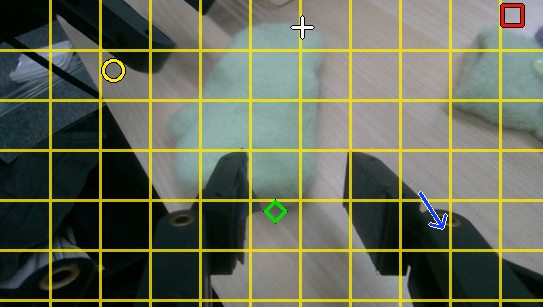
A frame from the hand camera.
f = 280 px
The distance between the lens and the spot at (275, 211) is 5.4 in.
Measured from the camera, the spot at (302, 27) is 7.0 in away.
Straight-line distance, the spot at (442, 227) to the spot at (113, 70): 8.5 in.
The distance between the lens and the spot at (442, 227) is 2.3 in.
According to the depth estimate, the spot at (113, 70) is 7.8 in from the camera.
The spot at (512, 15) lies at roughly 7.0 in from the camera.
